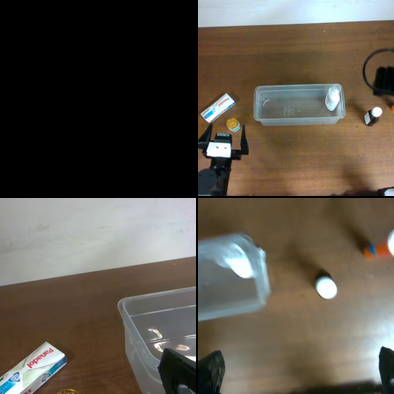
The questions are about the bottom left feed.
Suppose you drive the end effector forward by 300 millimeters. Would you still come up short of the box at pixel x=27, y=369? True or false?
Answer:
false
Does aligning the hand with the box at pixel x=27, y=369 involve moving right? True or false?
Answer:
false
